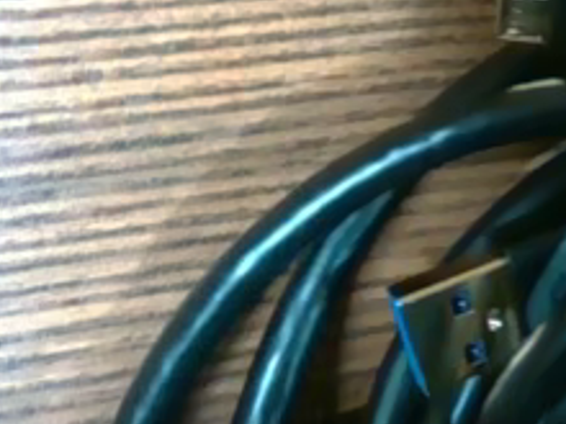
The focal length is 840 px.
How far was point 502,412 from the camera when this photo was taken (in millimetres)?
86

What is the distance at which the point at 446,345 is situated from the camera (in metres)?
0.09

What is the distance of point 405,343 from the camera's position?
3.48 inches

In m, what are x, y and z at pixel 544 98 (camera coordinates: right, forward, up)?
(0.027, 0.084, 0.012)

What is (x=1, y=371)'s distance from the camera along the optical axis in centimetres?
9.8

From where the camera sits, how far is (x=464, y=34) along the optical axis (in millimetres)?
96

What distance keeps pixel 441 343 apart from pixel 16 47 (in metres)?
0.05

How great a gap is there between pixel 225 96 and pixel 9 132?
0.02 m

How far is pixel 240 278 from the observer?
0.09 metres

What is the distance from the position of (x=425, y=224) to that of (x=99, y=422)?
0.139 feet

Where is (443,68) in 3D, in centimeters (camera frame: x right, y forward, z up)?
(1.9, 9.6, 1.7)

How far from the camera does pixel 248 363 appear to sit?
9.9 cm

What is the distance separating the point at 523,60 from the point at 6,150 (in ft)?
0.18

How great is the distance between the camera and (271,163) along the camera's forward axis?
0.317 ft

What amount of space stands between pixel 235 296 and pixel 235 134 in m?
0.02

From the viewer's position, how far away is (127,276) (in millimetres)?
98

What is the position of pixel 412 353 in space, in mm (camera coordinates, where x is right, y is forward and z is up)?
(14, 88, -15)

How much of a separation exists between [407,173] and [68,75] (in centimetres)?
3.6
